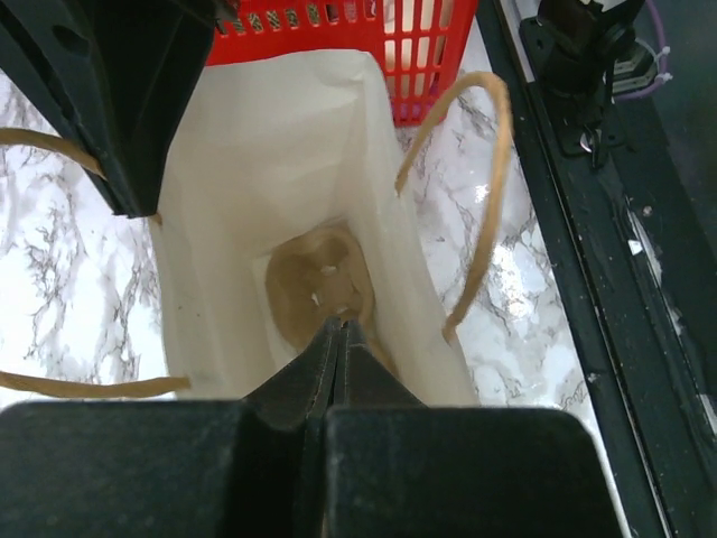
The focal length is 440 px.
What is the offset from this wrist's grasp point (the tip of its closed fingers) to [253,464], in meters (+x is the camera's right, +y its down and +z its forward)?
(-0.004, 0.000, -0.107)

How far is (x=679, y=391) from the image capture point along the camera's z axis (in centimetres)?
42.1

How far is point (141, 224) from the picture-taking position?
557 millimetres

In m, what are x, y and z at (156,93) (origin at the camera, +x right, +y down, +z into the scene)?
(-0.078, -0.069, 0.166)

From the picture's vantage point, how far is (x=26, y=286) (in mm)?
554

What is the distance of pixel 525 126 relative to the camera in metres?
0.522

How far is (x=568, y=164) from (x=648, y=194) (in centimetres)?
8.9

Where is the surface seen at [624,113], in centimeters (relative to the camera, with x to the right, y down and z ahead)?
(30.5, -18.6, 50.4)

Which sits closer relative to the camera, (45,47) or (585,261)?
(45,47)

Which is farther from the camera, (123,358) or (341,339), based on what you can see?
(123,358)

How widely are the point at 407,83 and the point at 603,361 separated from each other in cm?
34.9

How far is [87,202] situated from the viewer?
0.577m

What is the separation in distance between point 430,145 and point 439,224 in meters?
0.104

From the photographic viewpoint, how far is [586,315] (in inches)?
18.04

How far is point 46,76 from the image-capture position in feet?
0.425

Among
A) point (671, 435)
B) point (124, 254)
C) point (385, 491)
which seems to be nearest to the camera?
point (385, 491)

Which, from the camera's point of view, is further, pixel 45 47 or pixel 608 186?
pixel 608 186

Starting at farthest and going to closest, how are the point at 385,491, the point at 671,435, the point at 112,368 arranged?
the point at 112,368, the point at 671,435, the point at 385,491

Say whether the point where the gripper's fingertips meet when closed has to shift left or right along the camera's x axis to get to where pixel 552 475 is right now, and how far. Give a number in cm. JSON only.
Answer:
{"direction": "right", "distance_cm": 2.0}

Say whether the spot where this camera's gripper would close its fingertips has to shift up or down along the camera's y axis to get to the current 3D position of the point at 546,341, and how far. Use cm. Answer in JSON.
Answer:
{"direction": "down", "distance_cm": 5.0}

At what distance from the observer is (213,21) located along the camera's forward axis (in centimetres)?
16.3

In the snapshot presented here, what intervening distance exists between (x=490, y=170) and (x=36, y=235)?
1.928 ft

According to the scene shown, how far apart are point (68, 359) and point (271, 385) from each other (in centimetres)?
54.7

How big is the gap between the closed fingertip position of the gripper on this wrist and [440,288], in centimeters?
34.7

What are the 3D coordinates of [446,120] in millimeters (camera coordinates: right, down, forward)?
(105, -189, 539)

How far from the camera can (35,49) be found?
0.407 feet

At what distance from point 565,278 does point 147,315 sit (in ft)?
1.575
